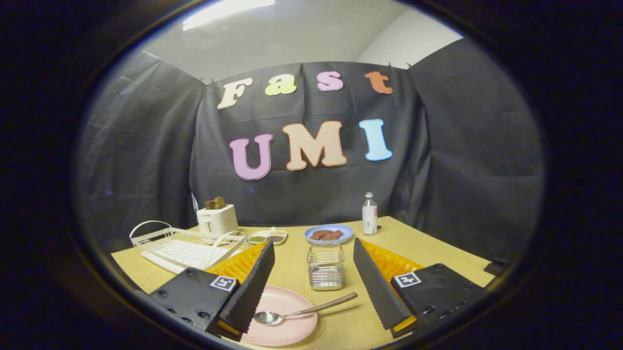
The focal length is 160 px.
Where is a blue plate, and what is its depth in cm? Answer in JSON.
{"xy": [334, 227], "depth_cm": 70.9}
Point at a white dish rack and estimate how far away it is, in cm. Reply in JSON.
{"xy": [193, 252], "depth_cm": 38.8}
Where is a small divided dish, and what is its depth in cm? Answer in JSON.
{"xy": [275, 235], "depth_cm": 65.4}
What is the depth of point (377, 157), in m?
0.909
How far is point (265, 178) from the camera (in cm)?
96.6
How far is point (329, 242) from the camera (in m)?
0.529
